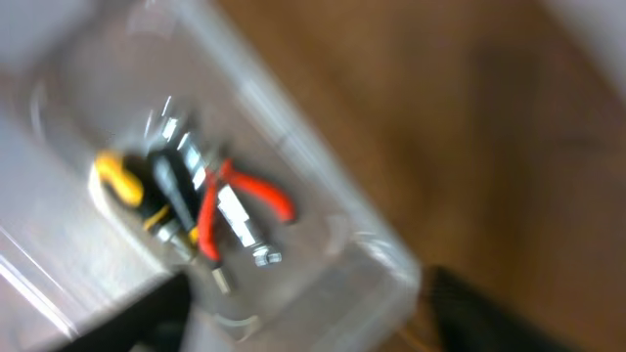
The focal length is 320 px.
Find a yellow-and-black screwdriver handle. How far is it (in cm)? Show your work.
Location: (124, 172)
Opposite edges: (107, 150), (162, 224)
Size in the image = √((162 − 107)² + (224 − 150)²) = 92 px
Physical size ≈ 8.3 cm
Depth = focal length × physical size ÷ size in the image = 320 × 8.3 ÷ 92 = 28.9 cm
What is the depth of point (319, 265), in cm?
31.0
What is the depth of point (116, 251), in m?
0.289
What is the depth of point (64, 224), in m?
0.282
